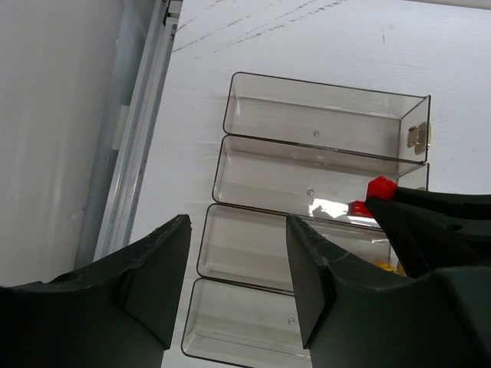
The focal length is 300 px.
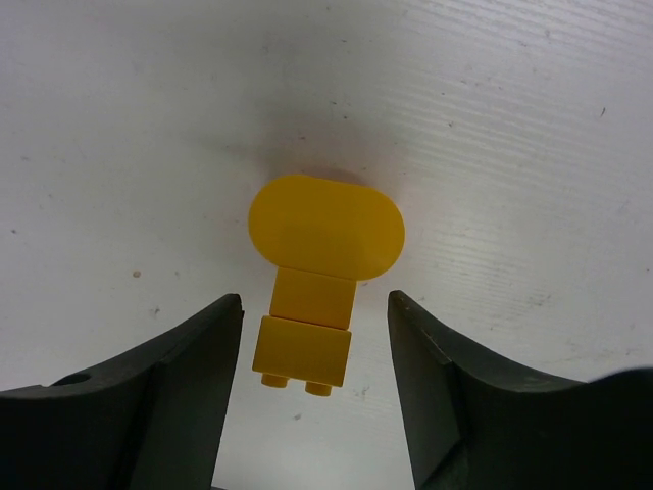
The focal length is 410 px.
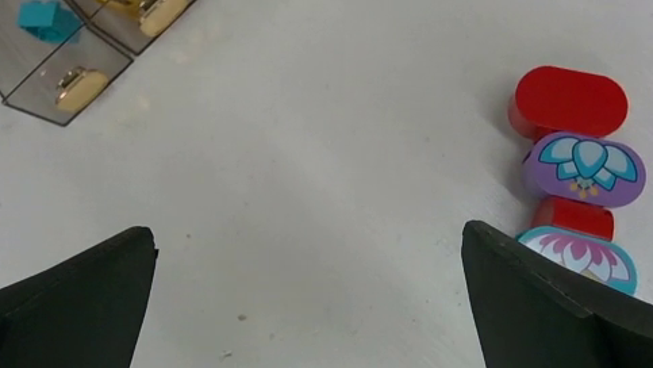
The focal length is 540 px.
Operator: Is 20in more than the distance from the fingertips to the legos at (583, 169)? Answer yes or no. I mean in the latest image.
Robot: Yes.
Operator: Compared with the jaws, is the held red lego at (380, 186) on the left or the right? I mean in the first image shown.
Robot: Right.
